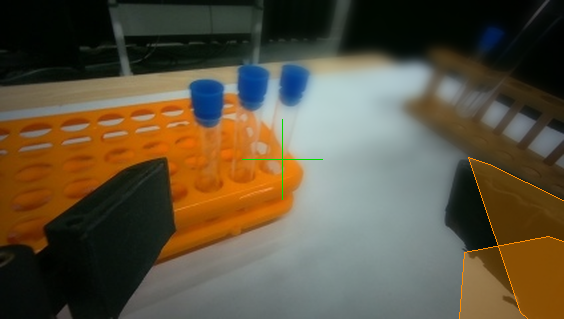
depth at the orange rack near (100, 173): 17.3 centimetres
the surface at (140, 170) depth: 7.5 centimetres
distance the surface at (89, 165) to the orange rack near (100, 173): 1.3 centimetres
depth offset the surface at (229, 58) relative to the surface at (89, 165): 179.4 centimetres
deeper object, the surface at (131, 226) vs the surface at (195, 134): the surface at (195, 134)
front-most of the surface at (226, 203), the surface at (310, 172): the surface at (226, 203)
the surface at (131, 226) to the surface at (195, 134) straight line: 15.5 centimetres
